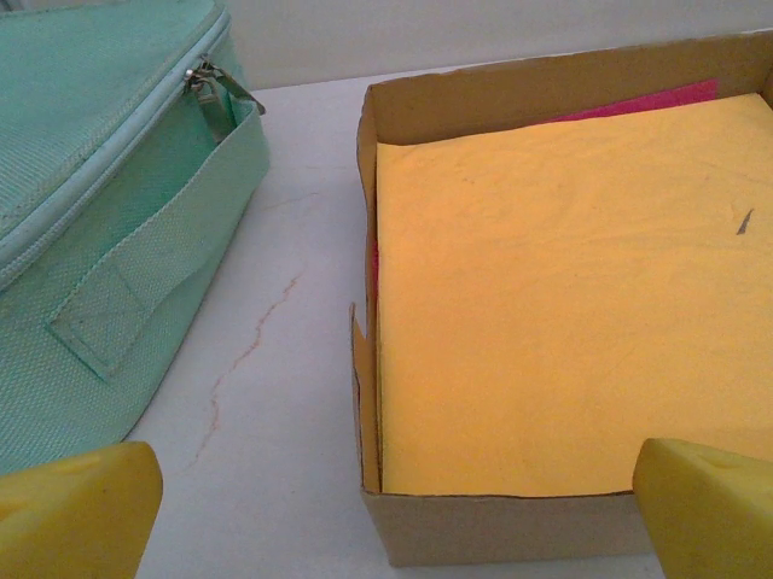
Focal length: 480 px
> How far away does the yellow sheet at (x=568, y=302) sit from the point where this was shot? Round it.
That's 18 centimetres.
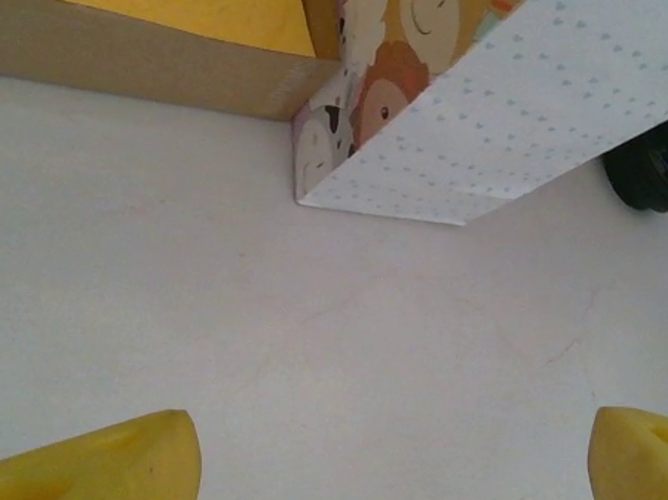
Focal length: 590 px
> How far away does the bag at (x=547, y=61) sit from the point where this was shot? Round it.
That's 21 centimetres.
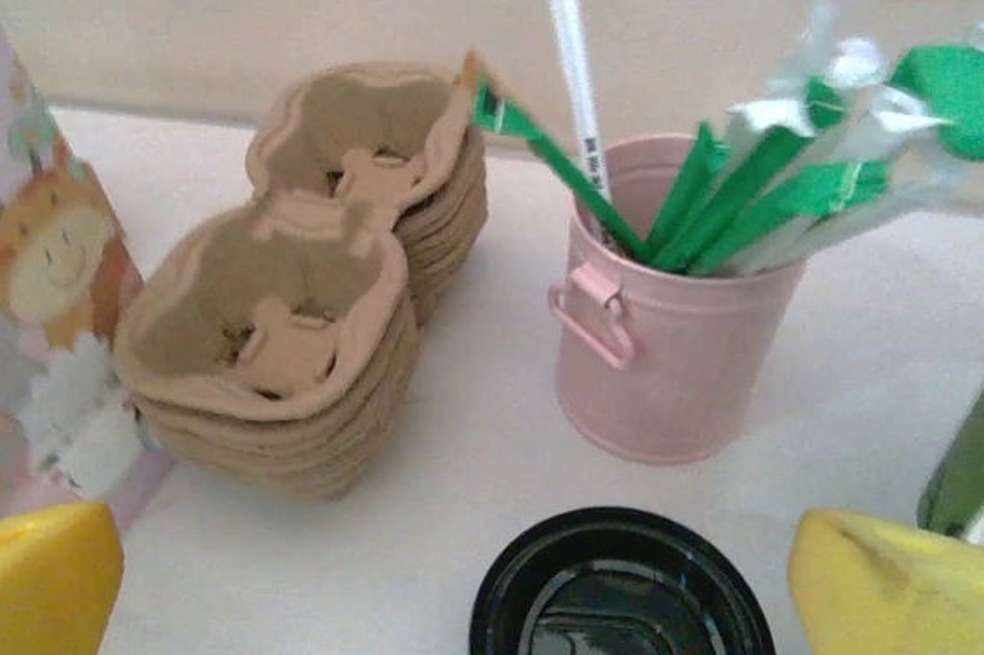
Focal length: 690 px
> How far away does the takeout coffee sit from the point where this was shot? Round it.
That's 23 centimetres.
